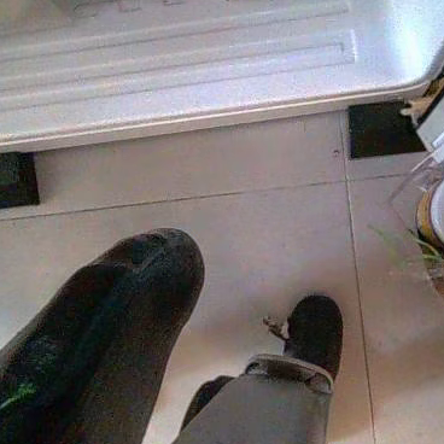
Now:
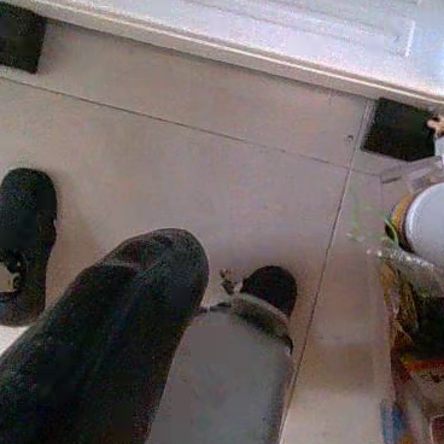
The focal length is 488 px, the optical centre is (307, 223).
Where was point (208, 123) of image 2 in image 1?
[204, 189]
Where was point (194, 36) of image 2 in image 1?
[162, 119]
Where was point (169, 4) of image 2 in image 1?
[130, 100]
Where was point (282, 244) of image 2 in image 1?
[312, 272]
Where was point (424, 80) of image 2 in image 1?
[381, 76]
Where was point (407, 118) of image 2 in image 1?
[380, 115]
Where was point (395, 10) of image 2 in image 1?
[330, 25]
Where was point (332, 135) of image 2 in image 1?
[320, 156]
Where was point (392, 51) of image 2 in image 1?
[343, 62]
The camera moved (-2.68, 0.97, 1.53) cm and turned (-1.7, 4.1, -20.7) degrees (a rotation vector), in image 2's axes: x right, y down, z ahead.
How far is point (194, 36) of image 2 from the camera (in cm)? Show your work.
Same point in image 1: (162, 119)
Lens distortion: small
With the camera's turn undone = (162, 119) rotated by (1.7, -4.1, 20.7) degrees = (173, 49)
Disparity in x = 173 - 194 = -21 px
Pixels from centre = 173 - 307 = -134 px
Depth = (focal length × move right - pixels from centre × move ahead) / disparity = (488 × (-2.68) - (-134) × 1.53) / (-21) = (-1307.84 - (-205.02)) / (-21) = -1102.82 / (-21) = 52.5 cm
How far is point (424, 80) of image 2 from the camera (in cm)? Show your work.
Same point in image 1: (381, 76)
Lens distortion: small
With the camera's turn undone = (381, 76) rotated by (1.7, -4.1, 20.7) degrees = (396, 92)
Disparity in x = 396 - 424 = -28 px
Pixels from centre = 396 - 307 = 89 px
Depth = (focal length × move right - pixels from centre × move ahead) / disparity = (488 × (-2.68) - 89 × 1.53) / (-28) = (-1307.84 - 136.17) / (-28) = -1444.01 / (-28) = 51.6 cm
